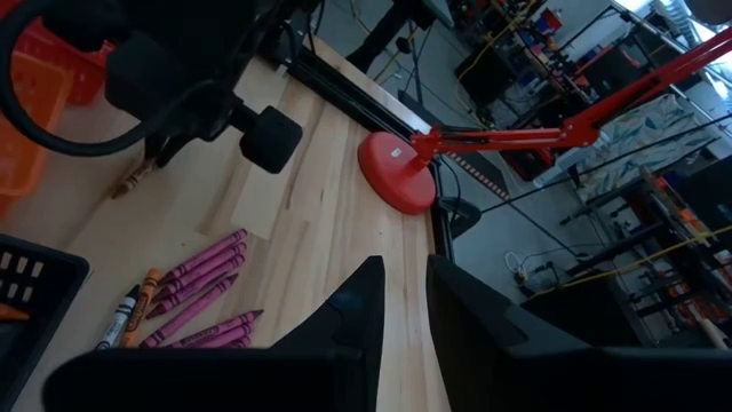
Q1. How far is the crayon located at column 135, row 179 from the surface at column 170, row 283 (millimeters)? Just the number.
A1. 96

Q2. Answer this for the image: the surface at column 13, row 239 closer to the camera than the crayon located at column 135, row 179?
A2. yep

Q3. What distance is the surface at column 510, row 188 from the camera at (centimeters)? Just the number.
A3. 350.3

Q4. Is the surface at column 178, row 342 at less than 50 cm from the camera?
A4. yep

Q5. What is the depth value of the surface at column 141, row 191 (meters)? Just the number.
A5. 0.306

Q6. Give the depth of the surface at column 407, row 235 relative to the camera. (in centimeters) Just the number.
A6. 53.5

